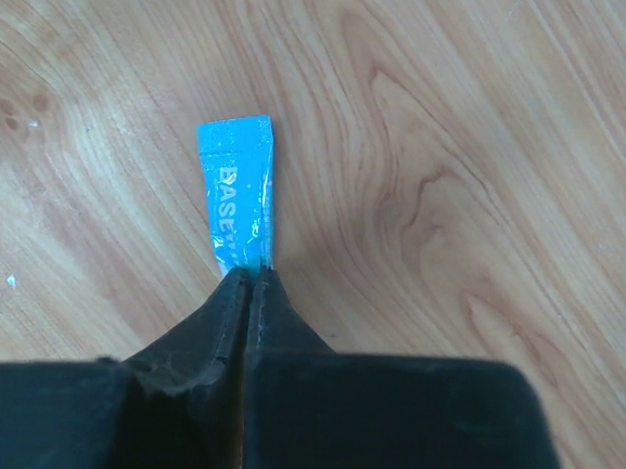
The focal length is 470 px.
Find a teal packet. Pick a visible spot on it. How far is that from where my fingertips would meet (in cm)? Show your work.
Where the fingertips would meet: pixel (246, 281), depth ≈ 14.9 cm
Teal packet: pixel (237, 140), depth ≈ 14.8 cm
Ahead = object depth - fingertip depth = 14.8 - 14.9 = -0.1 cm
Right of the fingertips ≈ -0.3 cm
Down from the fingertips ≈ -4.5 cm
Straight-line distance = sqrt(ahead^2 + right^2 + down^2) = sqrt((-0.1)^2 + (-0.3)^2 + (-4.5)^2) = 4.5 cm
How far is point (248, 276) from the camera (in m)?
0.135
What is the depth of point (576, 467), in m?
0.168
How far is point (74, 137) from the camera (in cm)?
15.0
